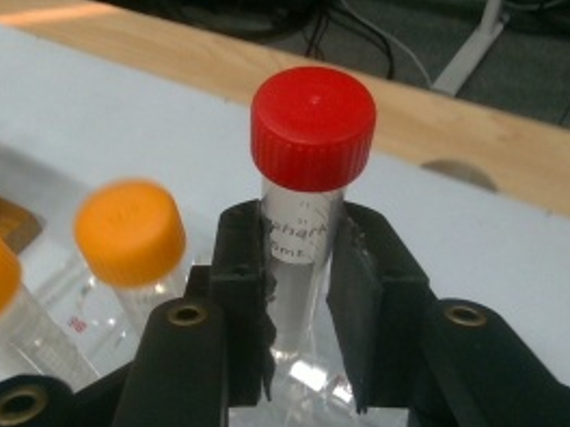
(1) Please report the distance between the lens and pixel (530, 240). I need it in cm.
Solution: 23.4 cm
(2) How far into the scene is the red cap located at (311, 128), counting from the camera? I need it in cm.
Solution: 6.1 cm
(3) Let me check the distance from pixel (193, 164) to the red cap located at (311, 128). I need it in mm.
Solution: 223 mm
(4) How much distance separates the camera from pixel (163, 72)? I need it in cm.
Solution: 37.9 cm
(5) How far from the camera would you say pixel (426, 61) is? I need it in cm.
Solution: 145.9 cm
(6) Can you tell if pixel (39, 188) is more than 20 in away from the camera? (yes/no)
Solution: no
